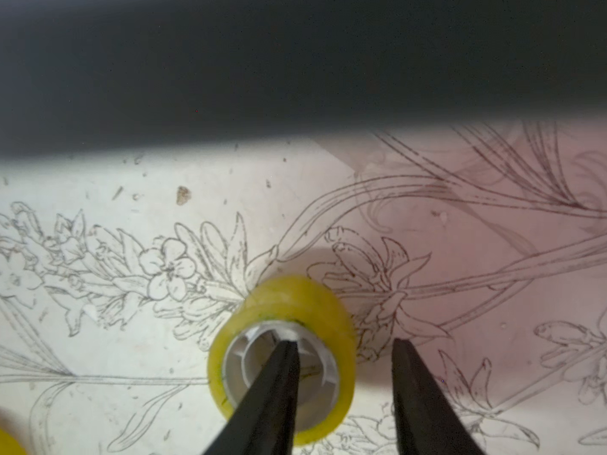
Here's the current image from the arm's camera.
Query: How far would the fingers have to move in a straight line to touch the yellow tape roll @ (298,298)? Measure in mm. No need to be exact. Number only.
Result: 26
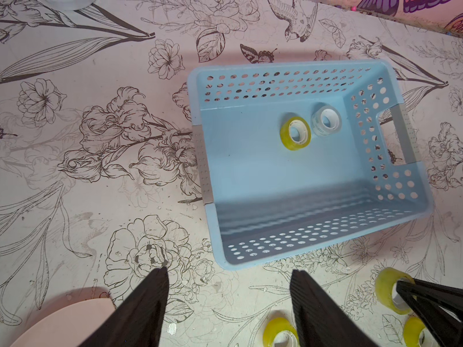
Query: How far would the fingers have to move in a straight line to touch the yellow tape roll @ (294,133)? Measure in mm. No need to be exact. Number only.
Result: 269
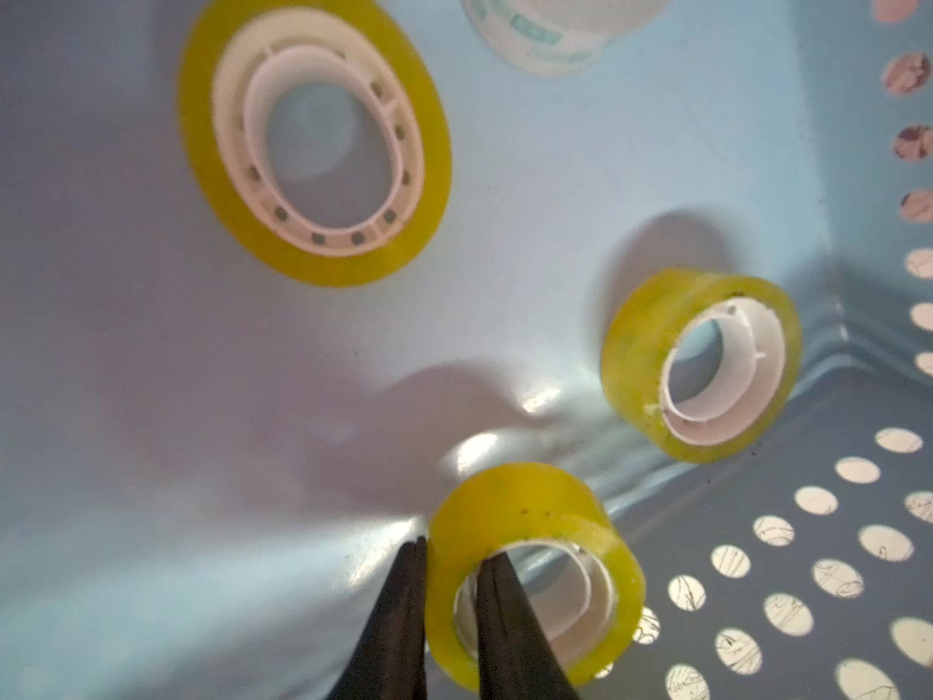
Query: How far would the fingers have to move in a straight line to touch the yellow tape roll @ (531,503)? Measure in mm. No need to be exact. Number only.
Result: 29
